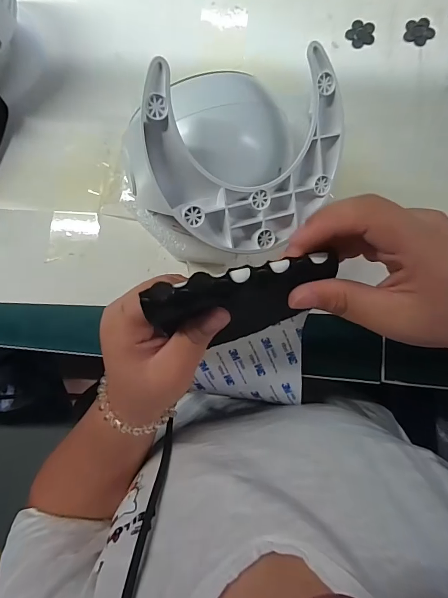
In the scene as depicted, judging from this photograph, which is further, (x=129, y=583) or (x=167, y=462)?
(x=167, y=462)

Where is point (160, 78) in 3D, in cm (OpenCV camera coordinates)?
(-3.0, -10.6, 16.1)

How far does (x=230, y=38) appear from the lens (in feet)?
1.056

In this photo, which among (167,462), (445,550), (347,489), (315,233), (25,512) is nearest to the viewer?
(315,233)

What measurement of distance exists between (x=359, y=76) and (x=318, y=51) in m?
0.172

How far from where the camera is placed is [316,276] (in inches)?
7.22

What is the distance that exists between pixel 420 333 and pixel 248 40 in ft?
1.007

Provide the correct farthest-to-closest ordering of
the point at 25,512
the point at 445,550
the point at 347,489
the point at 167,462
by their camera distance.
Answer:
the point at 25,512
the point at 167,462
the point at 347,489
the point at 445,550

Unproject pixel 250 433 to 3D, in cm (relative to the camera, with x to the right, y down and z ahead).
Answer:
(2.0, 10.2, 28.9)

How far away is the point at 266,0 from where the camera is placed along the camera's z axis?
32.1cm

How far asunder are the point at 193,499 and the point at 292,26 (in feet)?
1.338

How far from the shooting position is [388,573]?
0.201 m

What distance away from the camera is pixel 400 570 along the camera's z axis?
20.0 centimetres

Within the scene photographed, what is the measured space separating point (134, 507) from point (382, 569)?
0.508 feet

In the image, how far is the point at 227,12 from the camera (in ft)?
1.053

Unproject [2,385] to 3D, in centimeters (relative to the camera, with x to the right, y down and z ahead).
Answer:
(-49.2, 18.7, 79.6)

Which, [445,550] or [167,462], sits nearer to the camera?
[445,550]

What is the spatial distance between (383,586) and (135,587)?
13.2 cm

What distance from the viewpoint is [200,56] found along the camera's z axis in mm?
323

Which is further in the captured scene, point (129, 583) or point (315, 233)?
point (129, 583)

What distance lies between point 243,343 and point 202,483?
100 millimetres

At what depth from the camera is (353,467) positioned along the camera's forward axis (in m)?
0.247

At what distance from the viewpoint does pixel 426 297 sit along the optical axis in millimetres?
173
